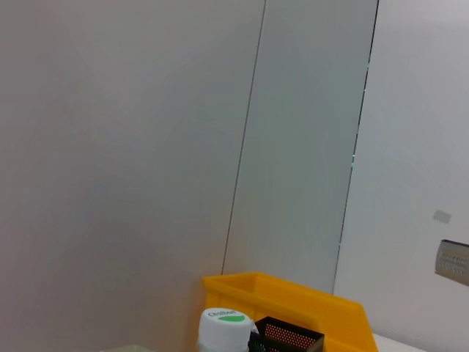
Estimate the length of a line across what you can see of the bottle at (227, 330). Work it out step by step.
Real span ≈ 3.1 cm
Opposite edges: (198, 330), (250, 330)
Apparent span = 250 - 198 = 52 px
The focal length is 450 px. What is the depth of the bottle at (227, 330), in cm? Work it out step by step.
Depth = focal length * real span / apparent span = 450 * 3.1 / 52 = 26.8 cm
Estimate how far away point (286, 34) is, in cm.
75.6
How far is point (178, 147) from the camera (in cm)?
59.4
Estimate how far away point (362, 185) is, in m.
1.01
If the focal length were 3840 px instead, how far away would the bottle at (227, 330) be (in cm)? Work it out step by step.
Depth = focal length * real span / apparent span = 3840 * 3.1 / 52 = 228.9 cm
